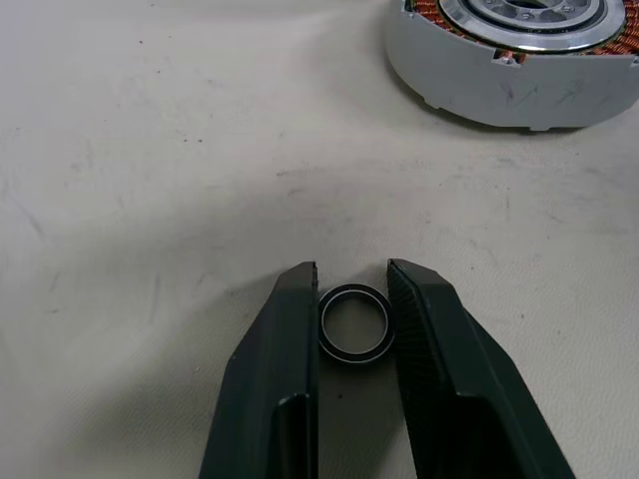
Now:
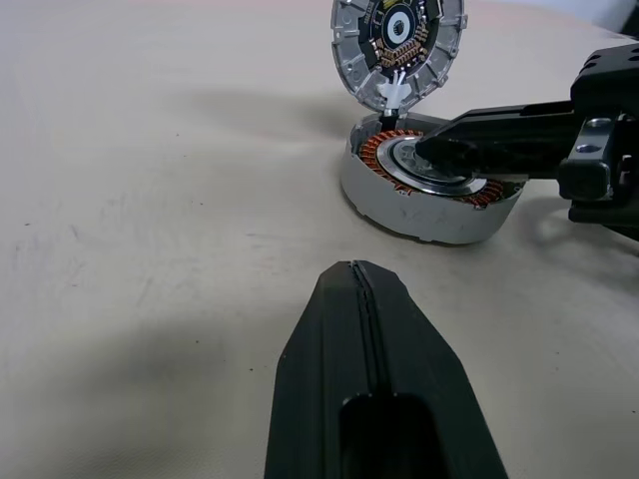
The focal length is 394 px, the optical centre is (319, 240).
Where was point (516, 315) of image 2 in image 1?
out of view
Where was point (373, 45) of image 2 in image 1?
out of view
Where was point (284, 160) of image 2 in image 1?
[298, 44]
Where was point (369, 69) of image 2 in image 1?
out of view
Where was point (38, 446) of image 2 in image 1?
out of view
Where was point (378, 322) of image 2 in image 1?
on the gripper
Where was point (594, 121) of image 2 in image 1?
out of view
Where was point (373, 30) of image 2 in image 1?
out of view
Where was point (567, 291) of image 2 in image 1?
out of view
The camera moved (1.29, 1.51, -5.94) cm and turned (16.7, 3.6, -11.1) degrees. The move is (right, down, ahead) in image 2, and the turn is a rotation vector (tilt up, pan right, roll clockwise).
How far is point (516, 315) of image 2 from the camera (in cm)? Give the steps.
In image 1: out of view, so can't triangulate
Estimated depth ≈ 16.3 cm
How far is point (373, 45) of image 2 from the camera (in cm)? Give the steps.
In image 1: out of view, so can't triangulate
Estimated depth ≈ 21.3 cm
